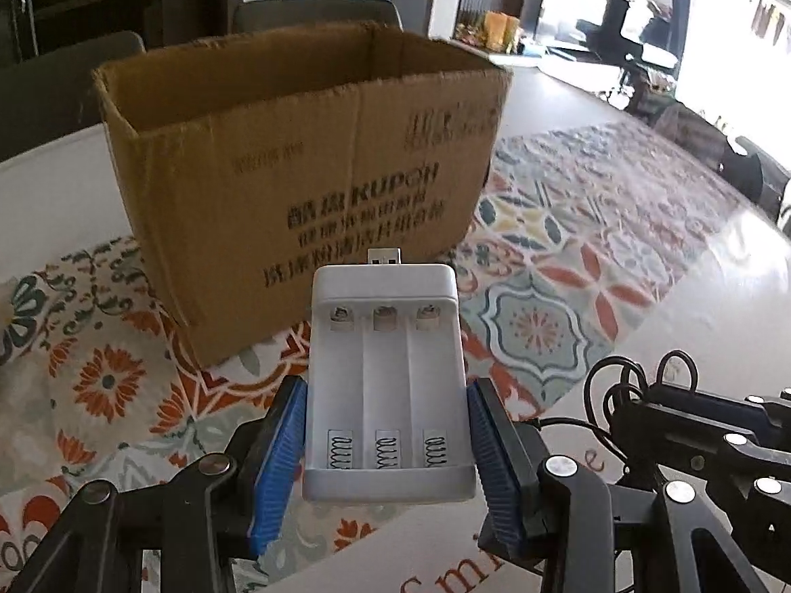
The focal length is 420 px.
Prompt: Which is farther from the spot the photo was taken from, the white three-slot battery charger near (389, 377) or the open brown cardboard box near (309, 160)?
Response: the open brown cardboard box

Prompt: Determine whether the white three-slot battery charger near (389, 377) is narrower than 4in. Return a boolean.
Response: true

